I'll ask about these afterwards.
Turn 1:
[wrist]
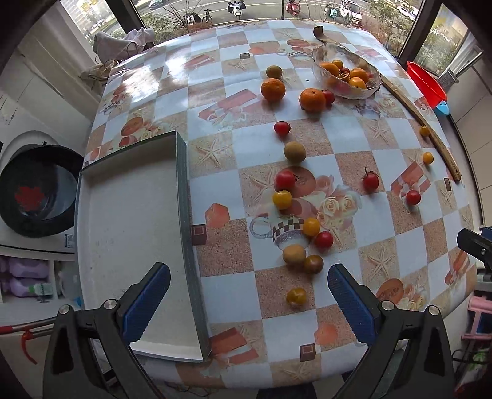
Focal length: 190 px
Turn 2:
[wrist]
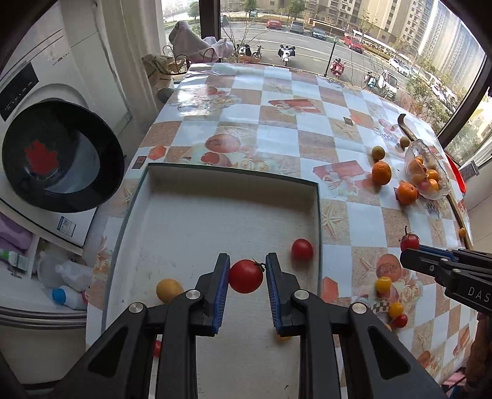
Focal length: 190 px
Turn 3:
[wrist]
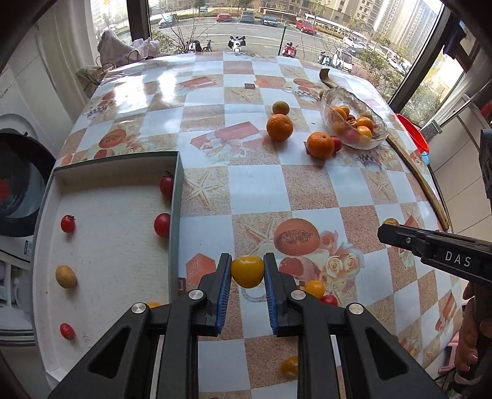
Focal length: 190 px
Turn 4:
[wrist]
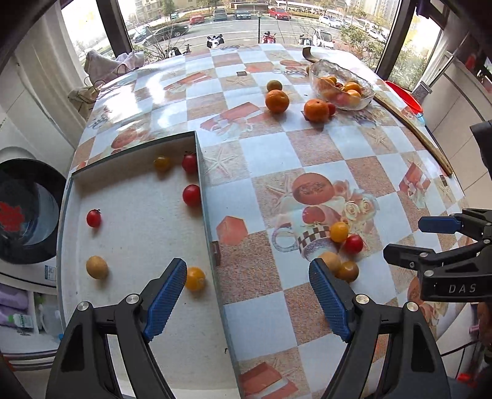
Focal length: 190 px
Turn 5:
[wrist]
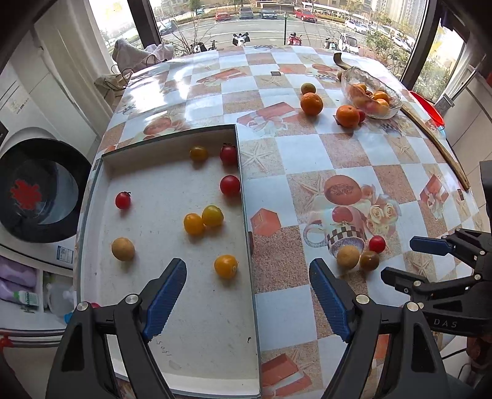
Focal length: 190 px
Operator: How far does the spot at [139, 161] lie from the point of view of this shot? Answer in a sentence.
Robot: Seen from the camera, the spot at [139, 161] lies at a depth of 0.240 m.
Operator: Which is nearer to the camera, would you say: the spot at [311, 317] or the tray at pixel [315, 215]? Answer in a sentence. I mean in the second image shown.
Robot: Between the spot at [311, 317] and the tray at pixel [315, 215], the one that comes first in depth is the spot at [311, 317].
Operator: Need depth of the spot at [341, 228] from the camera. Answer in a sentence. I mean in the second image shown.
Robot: Measured from the camera, the spot at [341, 228] is 0.222 m away.
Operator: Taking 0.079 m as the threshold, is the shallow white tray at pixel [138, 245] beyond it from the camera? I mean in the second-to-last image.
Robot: yes
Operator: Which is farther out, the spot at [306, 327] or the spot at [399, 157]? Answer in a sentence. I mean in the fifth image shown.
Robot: Out of the spot at [306, 327] and the spot at [399, 157], the one further from the camera is the spot at [399, 157].
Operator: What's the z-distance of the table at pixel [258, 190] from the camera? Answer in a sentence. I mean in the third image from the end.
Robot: The table at pixel [258, 190] appears at a camera distance of 0.215 m.
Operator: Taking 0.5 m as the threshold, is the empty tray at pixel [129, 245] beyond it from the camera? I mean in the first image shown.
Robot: no
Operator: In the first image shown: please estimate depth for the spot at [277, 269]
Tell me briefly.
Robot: The scene depth at the spot at [277, 269] is 0.212 m.
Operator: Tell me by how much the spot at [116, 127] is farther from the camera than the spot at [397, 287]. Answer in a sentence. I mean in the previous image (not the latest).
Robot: Along the viewing axis, the spot at [116, 127] lies beyond the spot at [397, 287] by 0.107 m.
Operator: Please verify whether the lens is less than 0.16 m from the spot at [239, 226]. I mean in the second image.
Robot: no
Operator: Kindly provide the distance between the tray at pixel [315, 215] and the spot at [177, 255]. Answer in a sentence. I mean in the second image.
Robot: A straight line from the tray at pixel [315, 215] to the spot at [177, 255] would be 0.161 m long.
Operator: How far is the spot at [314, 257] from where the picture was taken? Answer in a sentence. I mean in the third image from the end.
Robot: From the lens, the spot at [314, 257] is about 0.190 m away.
